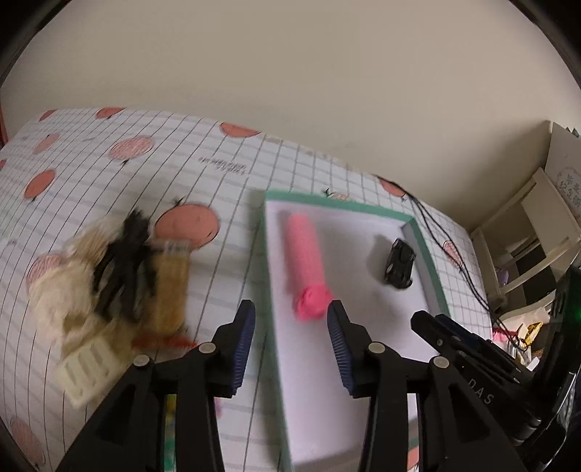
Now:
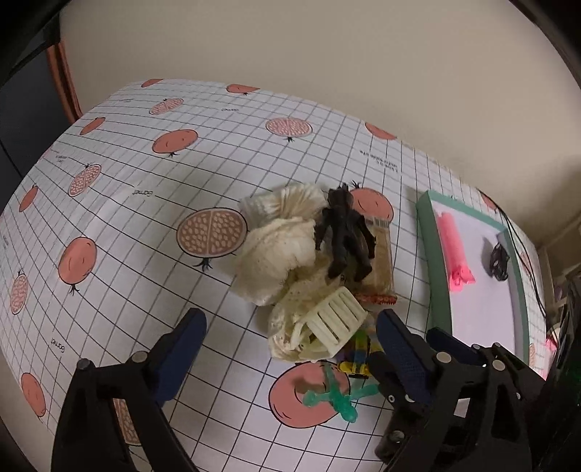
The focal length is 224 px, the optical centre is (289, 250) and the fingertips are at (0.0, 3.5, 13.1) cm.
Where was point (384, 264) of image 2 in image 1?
[172, 302]
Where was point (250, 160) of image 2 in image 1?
[82, 196]
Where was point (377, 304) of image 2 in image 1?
[173, 348]
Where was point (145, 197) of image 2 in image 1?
[12, 248]
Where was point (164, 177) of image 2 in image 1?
[25, 225]
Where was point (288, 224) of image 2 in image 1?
[60, 272]
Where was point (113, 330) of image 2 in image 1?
out of view
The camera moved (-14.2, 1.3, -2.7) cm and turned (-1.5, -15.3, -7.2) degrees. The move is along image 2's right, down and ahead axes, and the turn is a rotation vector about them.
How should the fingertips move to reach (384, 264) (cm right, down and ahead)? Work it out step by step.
Match in image 1: (172, 302)
Lens distortion: too large to triangulate
Estimated depth ≈ 19.8 cm
Right of the camera ≈ 9.0 cm
Down from the camera ≈ 1.4 cm
From the fingertips = (right, down, depth) - fingertips = (9.0, 1.4, 19.8) - (0.0, 3.5, 13.1) = (9.0, -2.1, 6.7) cm
Would the fingertips close on that exact spot? no
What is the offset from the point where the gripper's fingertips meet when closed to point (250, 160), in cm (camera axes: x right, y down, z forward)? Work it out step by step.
Match in image 1: (82, 196)
Lens distortion: too large to triangulate
Estimated depth ≈ 26.9 cm
Right of the camera ≈ -5.0 cm
Down from the camera ≈ -11.6 cm
From the fingertips = (right, down, depth) - fingertips = (-5.0, -11.6, 26.9) - (0.0, 3.5, 13.1) = (-5.0, -15.1, 13.8) cm
Would the fingertips close on that exact spot? no
